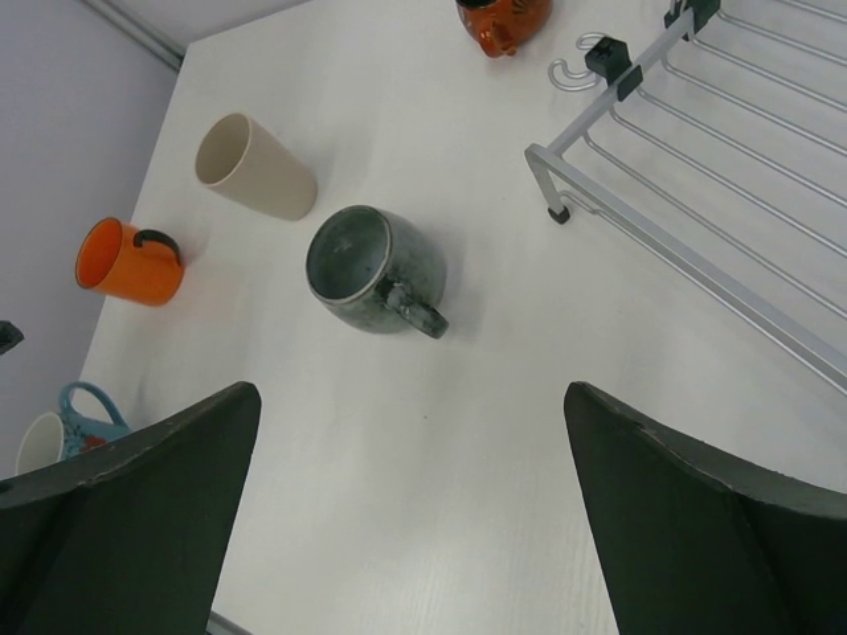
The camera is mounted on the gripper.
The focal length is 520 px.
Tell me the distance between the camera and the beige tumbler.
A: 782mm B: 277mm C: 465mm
C
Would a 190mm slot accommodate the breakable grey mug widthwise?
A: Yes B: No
A
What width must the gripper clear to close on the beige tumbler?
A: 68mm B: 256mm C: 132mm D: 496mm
A
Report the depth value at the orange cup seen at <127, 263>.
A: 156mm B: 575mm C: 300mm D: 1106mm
B
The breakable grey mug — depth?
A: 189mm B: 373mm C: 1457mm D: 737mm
B
